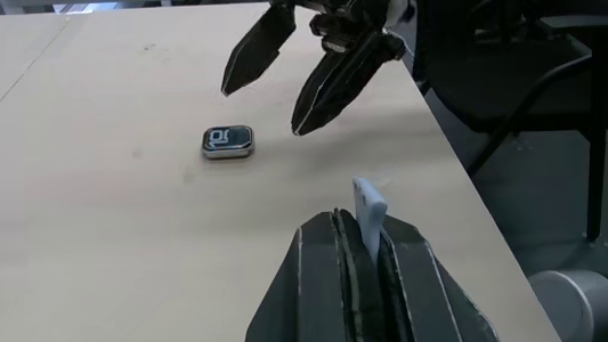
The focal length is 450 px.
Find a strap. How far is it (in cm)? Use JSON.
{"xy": [369, 211], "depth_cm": 7.5}
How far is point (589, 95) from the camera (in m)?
0.933
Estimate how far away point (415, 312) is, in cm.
6.3
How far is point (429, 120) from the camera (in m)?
0.371
